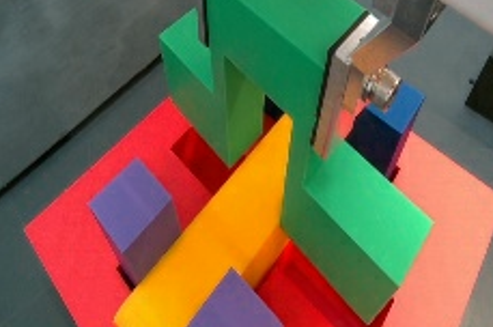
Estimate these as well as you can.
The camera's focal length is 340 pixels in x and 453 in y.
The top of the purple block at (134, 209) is 109 mm above the table.
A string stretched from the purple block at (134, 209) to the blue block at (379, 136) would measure 139 mm.
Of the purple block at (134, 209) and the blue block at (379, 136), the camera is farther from the blue block.
